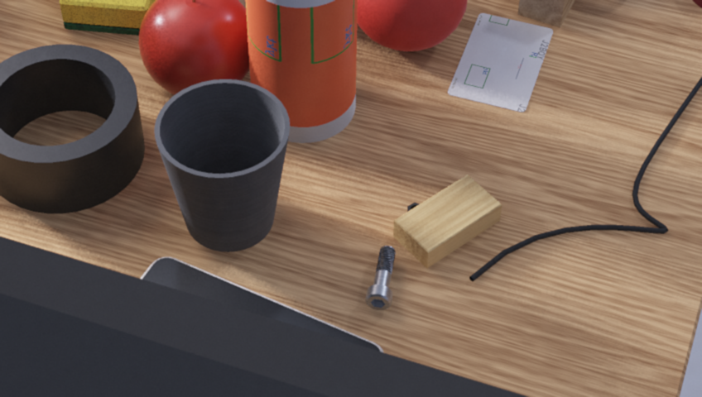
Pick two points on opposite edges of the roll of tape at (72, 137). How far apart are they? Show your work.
Physical size ≈ 11.2 cm
Edges: (72, 45), (72, 212)
Size in pixels = 212 - 45 = 167 px
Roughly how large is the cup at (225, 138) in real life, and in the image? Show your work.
Physical size ≈ 10.3 cm
Edges: (206, 81), (259, 241)
Size in pixels = √((259 - 206)² + (241 - 81)²) = 169 px
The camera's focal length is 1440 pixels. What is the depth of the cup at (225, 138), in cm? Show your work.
Depth = focal length × physical size / size in pixels = 1440 × 10.3 / 169 = 87.8 cm
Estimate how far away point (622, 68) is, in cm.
99.1
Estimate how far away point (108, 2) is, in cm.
99.0
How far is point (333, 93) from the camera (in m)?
0.92
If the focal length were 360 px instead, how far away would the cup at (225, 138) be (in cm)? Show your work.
Depth = focal length × physical size / size in pixels = 360 × 10.3 / 169 = 21.9 cm
